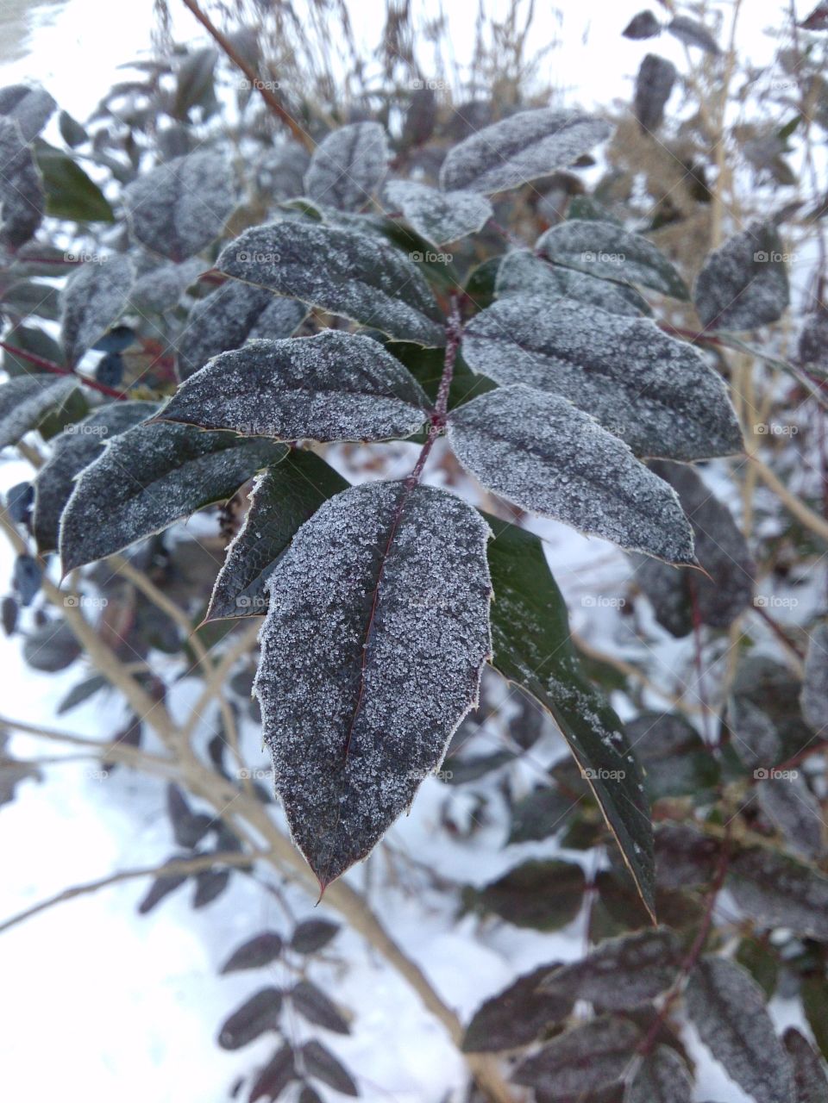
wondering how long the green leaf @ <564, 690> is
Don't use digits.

Seven centimetres.

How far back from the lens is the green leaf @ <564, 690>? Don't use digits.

Sixteen centimetres.

